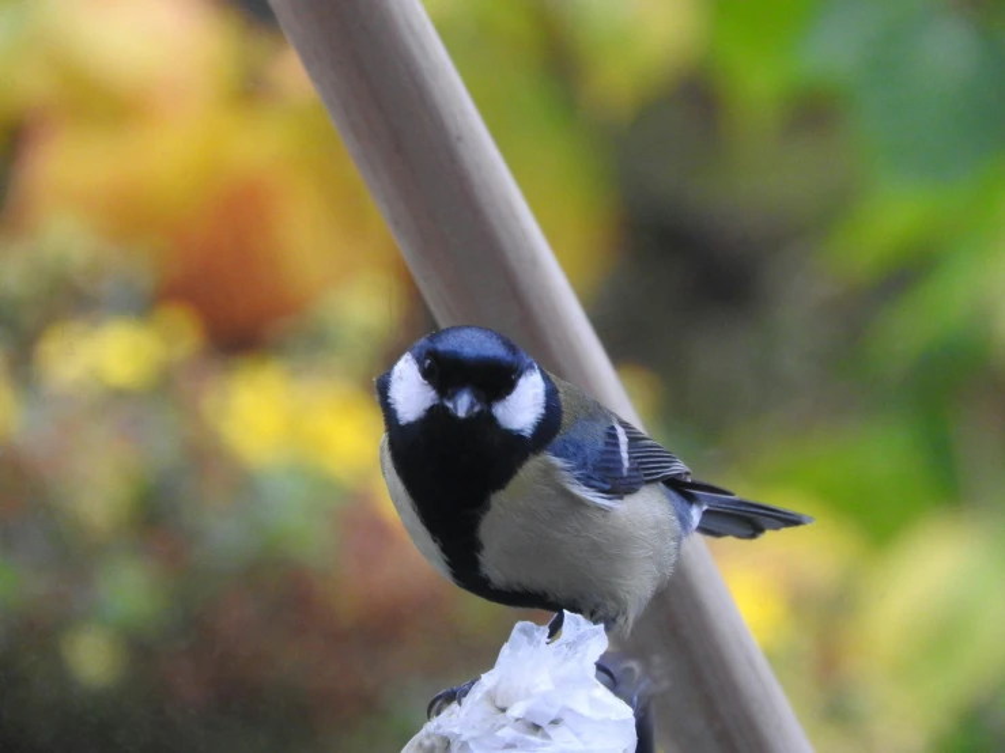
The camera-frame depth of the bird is 12.3 inches.
